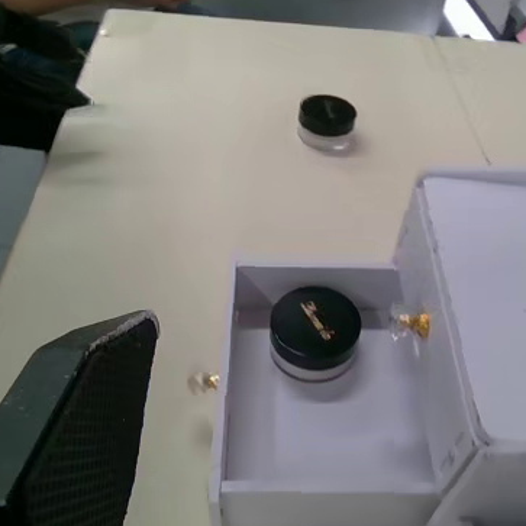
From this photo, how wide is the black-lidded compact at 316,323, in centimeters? 4.9
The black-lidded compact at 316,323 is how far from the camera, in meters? 0.320
